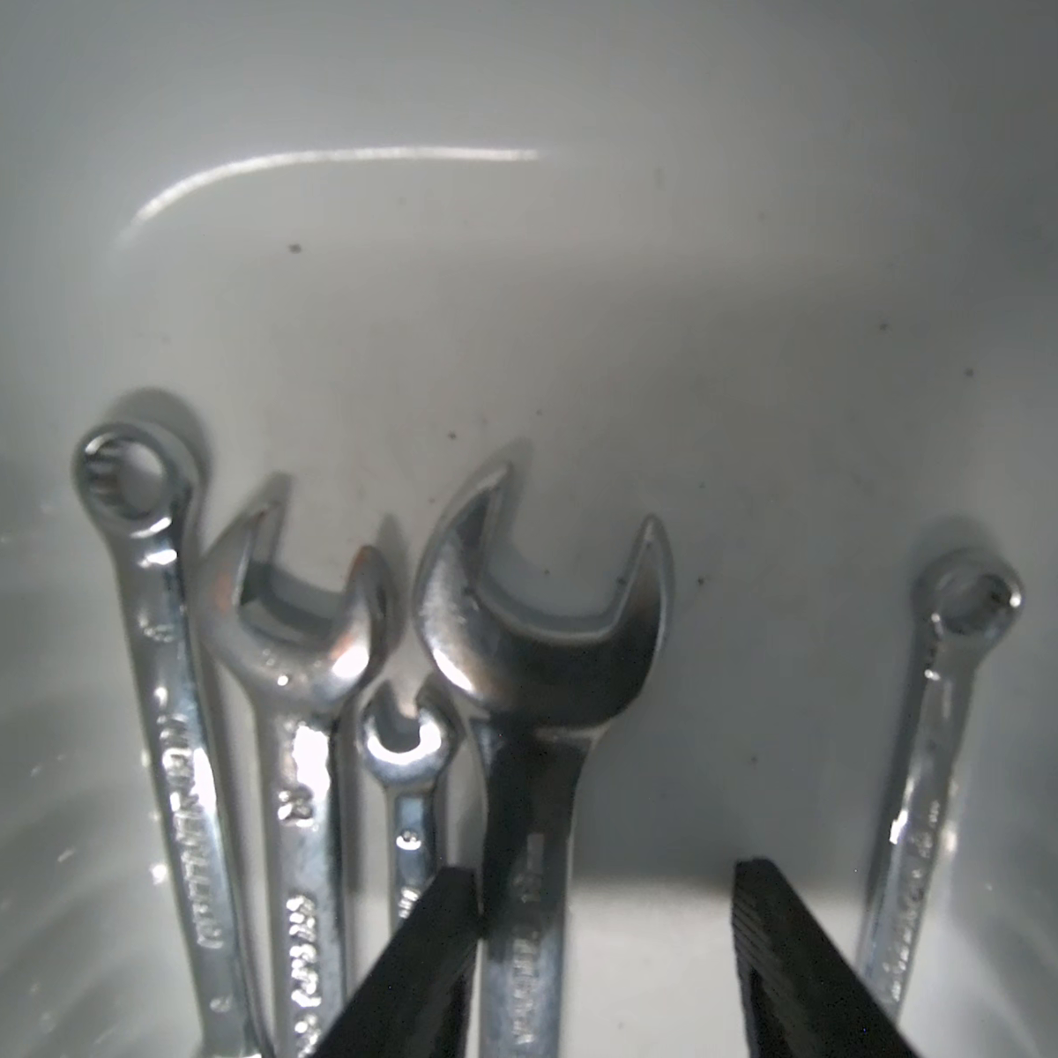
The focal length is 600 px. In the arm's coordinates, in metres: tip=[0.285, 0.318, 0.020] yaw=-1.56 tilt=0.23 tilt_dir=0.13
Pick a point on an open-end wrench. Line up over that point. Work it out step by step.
Open-end wrench: pixel (549, 674)
Where the gripper would land: (592, 857)
Error right in the image ≈ -0.007 m
Error up in the image ≈ 0.034 m
Image right, in the arm's axes = (cos(yaw), sin(yaw)) = (cos(-1.56), sin(-1.56)) = (0.011, -1.000)
Image up, in the arm's axes = (-sin(yaw), cos(yaw)) = (1.000, 0.011)
Move = error right × image right + error up × image up = -0.007 × (0.011, -1.000) + 0.034 × (1.000, 0.011) = (0.034, 0.007) m
Goal = tip + move = (0.285, 0.318) + (0.034, 0.007) = (0.319, 0.325) m
Distance to move = √(0.034² + 0.007²) = 0.035 m
Lined up to begin with (within 0.02 m)? 0.035 ≥ 0.02, so no
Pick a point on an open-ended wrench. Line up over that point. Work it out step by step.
Open-ended wrench: pixel (408, 743)
Where the gripper would land: (592, 857)
Error right in the image ≈ -0.029 m
Error up in the image ≈ 0.021 m
Image right, in the arm's axes = (cos(yaw), sin(yaw)) = (cos(-1.56), sin(-1.56)) = (0.011, -1.000)
Image up, in the arm's axes = (-sin(yaw), cos(yaw)) = (1.000, 0.011)
Move = error right × image right + error up × image up = -0.029 × (0.011, -1.000) + 0.021 × (1.000, 0.011) = (0.021, 0.029) m
Goal = tip + move = (0.285, 0.318) + (0.021, 0.029) = (0.306, 0.347) m
Distance to move = √(0.021² + 0.029²) = 0.036 m
Lined up to begin with (within 0.02 m)? 0.036 ≥ 0.02, so no
